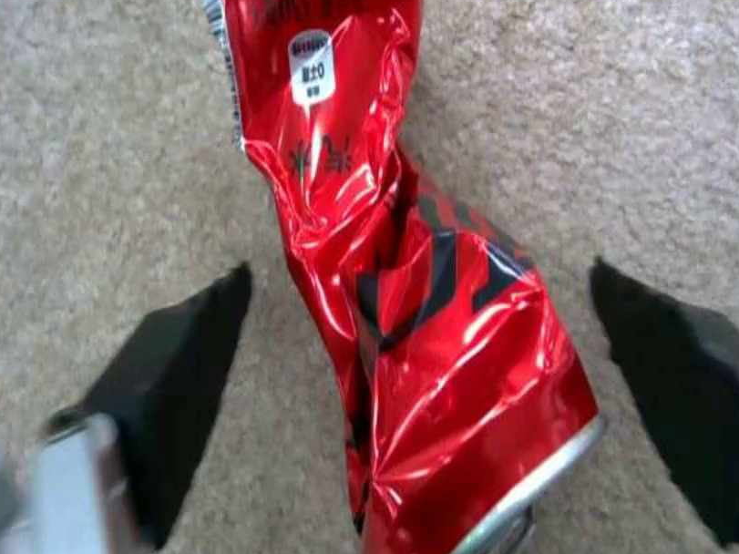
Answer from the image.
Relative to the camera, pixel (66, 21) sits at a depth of 16 centimeters.
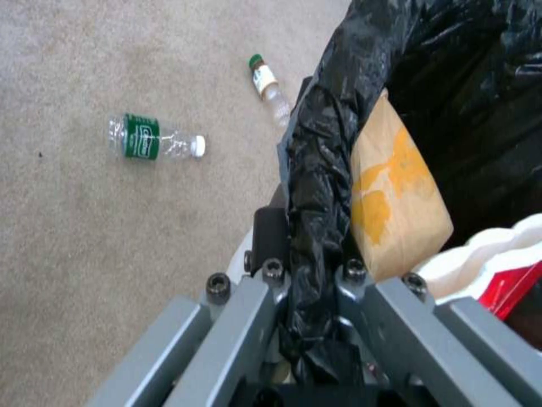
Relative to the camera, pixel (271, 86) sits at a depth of 74 centimeters.
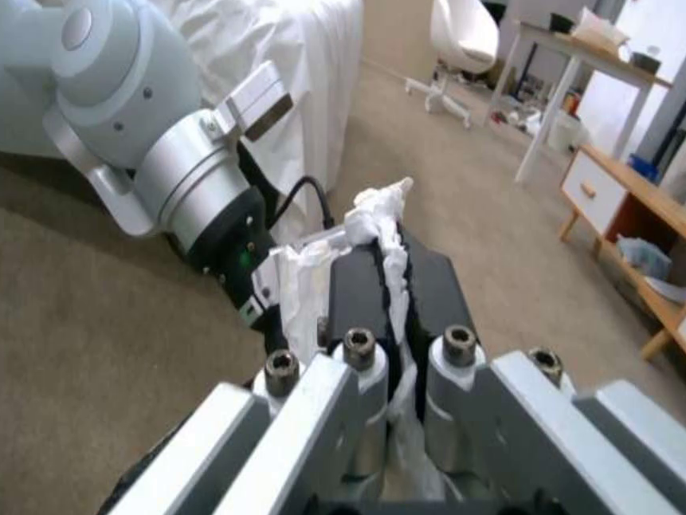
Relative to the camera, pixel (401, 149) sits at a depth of 226 centimeters.
